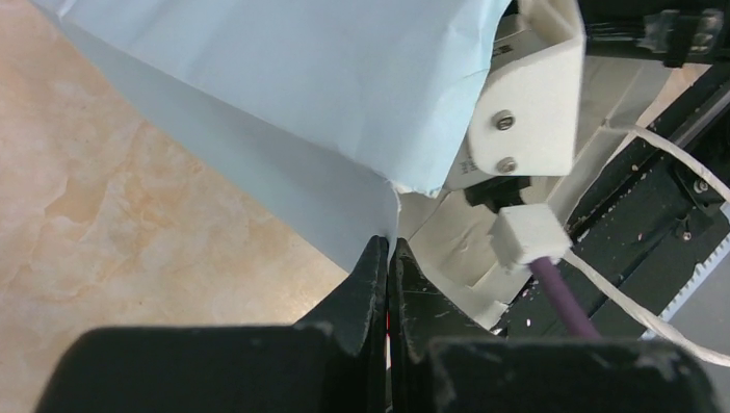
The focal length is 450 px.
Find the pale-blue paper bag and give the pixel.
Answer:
(283, 67)

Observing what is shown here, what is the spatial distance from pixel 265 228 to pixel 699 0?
0.959 ft

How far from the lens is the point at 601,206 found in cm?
42.4

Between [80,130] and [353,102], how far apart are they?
28.3 centimetres

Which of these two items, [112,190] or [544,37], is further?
[112,190]

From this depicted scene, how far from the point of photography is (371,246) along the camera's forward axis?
13.2 centimetres

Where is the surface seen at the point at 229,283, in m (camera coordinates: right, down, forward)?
(-0.100, 0.057, 0.341)

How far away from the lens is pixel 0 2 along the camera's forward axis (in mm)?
311

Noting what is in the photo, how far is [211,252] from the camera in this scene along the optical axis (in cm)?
33.9

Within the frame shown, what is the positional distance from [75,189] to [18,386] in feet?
0.436

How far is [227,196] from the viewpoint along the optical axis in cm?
34.2

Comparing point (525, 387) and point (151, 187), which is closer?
point (525, 387)

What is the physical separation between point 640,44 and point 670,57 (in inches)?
0.45

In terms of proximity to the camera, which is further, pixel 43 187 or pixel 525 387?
pixel 43 187

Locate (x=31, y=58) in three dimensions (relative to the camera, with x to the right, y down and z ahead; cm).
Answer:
(-22.9, -10.2, 31.5)

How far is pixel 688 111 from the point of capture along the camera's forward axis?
0.452 m

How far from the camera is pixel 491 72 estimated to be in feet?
0.379

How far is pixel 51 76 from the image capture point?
317mm
